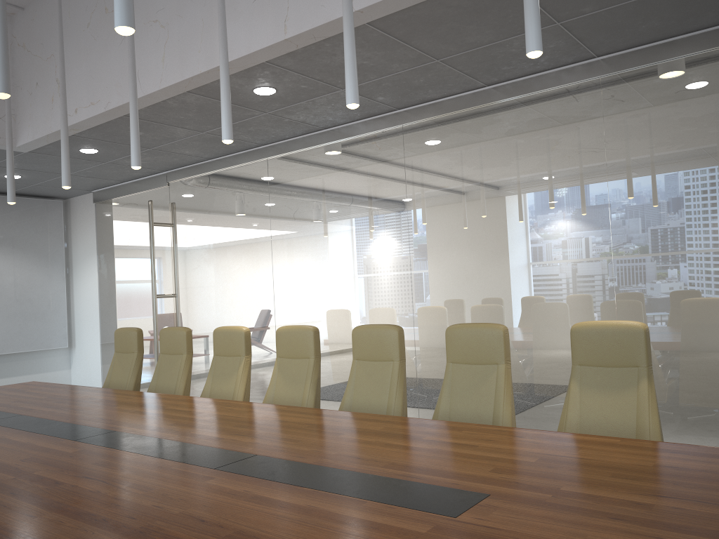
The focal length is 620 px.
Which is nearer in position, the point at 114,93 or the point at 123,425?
the point at 123,425

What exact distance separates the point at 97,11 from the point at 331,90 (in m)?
2.43

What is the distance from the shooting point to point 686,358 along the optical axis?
4859 mm

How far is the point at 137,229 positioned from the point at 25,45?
10.2 ft

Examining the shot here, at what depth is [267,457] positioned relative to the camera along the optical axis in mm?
2931

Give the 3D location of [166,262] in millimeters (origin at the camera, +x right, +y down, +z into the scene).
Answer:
(-2776, -96, 8937)

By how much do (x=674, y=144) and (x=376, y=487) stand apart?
3931mm

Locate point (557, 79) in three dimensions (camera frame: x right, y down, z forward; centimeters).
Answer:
(173, -166, 544)

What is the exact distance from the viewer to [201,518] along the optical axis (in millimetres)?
2153

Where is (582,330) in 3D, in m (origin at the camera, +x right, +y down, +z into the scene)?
(1.31, 0.36, 3.66)

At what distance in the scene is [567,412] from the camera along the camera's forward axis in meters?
3.62

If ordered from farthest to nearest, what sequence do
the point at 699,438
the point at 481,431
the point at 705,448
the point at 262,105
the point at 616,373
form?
1. the point at 262,105
2. the point at 699,438
3. the point at 616,373
4. the point at 481,431
5. the point at 705,448

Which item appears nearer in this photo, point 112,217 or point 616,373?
point 616,373

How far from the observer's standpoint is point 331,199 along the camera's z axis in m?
7.05

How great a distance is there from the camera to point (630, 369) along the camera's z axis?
11.5 ft

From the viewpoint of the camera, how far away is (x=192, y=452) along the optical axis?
3.10m

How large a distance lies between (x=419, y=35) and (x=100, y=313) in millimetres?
7518

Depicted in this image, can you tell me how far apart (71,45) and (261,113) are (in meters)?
2.04

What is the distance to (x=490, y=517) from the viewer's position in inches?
79.6

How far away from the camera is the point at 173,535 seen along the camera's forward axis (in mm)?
2012

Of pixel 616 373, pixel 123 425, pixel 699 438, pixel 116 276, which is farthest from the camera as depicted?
pixel 116 276

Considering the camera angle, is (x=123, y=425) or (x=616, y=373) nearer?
(x=616, y=373)

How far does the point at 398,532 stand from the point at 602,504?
709 mm
